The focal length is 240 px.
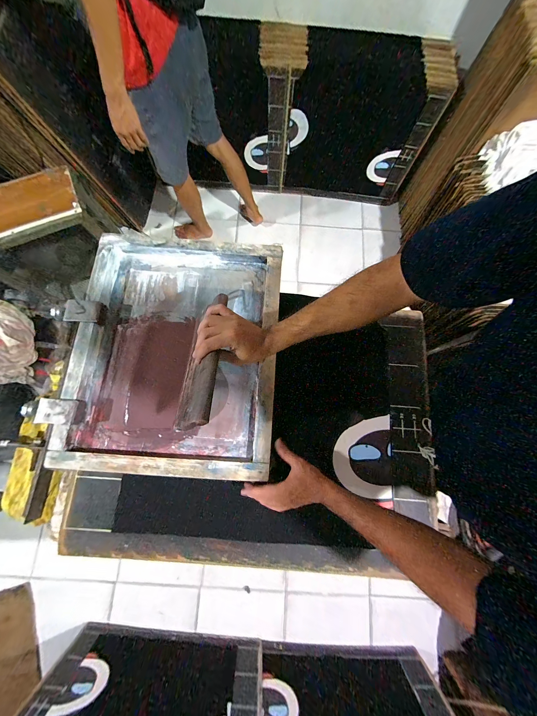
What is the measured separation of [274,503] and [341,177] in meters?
1.78

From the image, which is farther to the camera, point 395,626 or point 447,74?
point 395,626

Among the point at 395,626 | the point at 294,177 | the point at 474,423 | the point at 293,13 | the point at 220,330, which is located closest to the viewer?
the point at 220,330

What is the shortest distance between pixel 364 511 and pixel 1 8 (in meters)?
1.90

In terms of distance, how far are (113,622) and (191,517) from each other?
3.992 feet

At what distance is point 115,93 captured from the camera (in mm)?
643

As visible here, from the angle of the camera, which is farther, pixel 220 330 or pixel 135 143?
pixel 135 143

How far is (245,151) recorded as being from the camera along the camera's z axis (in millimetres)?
1373

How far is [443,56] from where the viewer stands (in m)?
1.07

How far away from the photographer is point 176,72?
0.77 m

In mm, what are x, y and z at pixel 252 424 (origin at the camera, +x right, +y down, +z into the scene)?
(-36, 155, 561)

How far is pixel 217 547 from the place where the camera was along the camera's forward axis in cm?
50.9

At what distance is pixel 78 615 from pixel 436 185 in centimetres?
288.0

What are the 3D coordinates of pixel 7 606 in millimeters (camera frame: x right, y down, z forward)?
(-1251, 1190, 1149)

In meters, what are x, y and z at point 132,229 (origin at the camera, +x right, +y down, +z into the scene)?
(-0.853, -0.809, 1.508)

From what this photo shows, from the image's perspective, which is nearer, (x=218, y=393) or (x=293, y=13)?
(x=218, y=393)

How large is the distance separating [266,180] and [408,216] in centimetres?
94.3

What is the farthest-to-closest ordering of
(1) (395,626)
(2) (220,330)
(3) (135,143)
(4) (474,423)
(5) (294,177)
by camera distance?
(5) (294,177)
(1) (395,626)
(3) (135,143)
(4) (474,423)
(2) (220,330)

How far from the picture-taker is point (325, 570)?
0.50 m

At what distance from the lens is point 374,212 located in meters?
1.59

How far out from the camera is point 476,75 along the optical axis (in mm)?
978

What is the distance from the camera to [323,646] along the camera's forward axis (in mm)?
1108

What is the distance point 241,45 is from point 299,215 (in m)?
0.73
